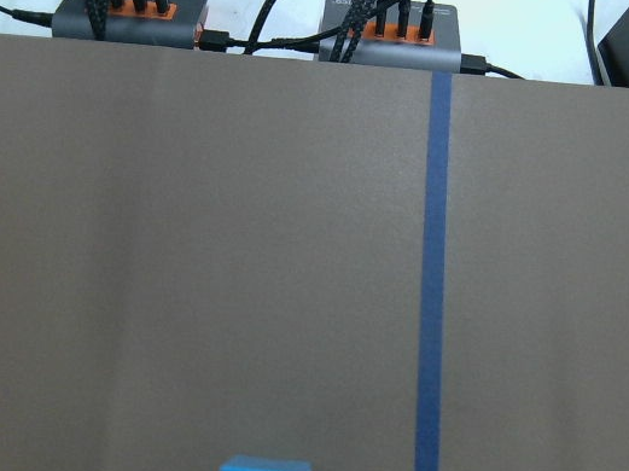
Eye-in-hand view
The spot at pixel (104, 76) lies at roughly 0.276 m from the camera.
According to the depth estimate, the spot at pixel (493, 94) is 0.278 m from the camera.
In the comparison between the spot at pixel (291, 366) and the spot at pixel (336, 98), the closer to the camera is the spot at pixel (291, 366).
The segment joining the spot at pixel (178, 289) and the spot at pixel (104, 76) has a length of 0.114 m.
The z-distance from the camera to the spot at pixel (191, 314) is 0.244 m.
